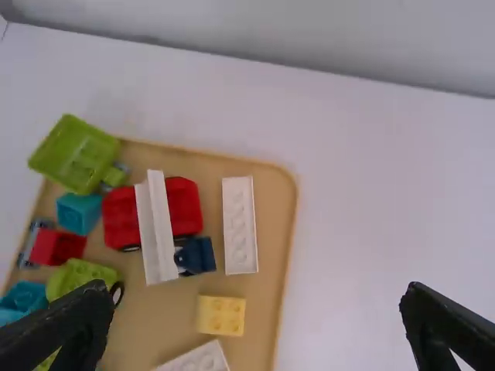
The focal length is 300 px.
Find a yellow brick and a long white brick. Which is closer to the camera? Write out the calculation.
Yellow brick: pixel (222, 314), depth ≈ 27.2 cm
Long white brick: pixel (240, 224), depth ≈ 30.2 cm
Comparison: 27.2 < 30.2
Closer: yellow brick
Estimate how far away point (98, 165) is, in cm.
28.7
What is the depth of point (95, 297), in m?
0.086
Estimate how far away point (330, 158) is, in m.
0.332
